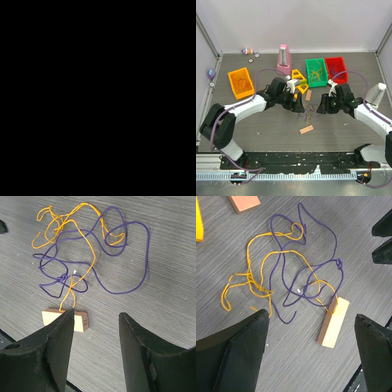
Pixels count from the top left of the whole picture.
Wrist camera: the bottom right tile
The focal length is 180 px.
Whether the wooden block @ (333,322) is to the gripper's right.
Yes.

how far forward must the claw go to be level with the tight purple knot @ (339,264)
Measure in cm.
Close to 12.7 centimetres.

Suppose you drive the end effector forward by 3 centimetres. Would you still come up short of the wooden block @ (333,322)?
Yes.

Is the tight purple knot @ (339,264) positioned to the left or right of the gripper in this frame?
Right for the tight purple knot @ (339,264).

